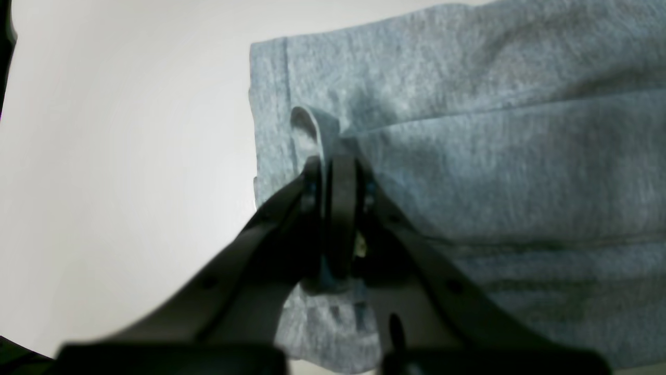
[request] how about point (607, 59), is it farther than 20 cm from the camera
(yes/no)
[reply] no
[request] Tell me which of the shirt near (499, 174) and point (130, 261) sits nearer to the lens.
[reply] the shirt near (499, 174)
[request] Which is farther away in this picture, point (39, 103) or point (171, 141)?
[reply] point (39, 103)
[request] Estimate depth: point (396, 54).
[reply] 14.9 cm
